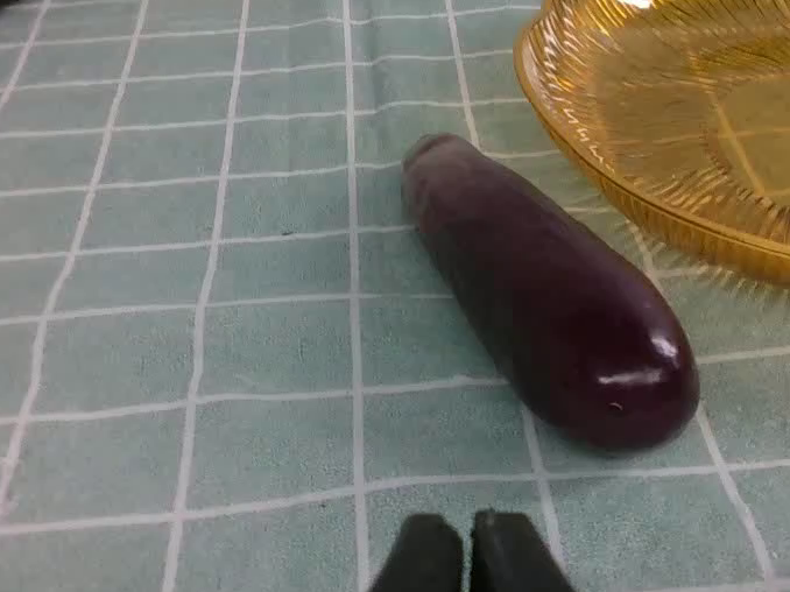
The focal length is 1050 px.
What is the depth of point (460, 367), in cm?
30.5
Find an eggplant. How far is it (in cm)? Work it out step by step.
Location: (570, 315)
Endpoints: (480, 340), (605, 243)
Apparent span = √((605 − 480)² + (340 − 243)²) = 158 px
Physical span ≈ 4.2 cm
Depth = focal length × physical span ÷ apparent span = 1050 × 4.2 ÷ 158 = 27.9 cm
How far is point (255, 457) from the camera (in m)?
0.28
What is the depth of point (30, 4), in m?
0.49
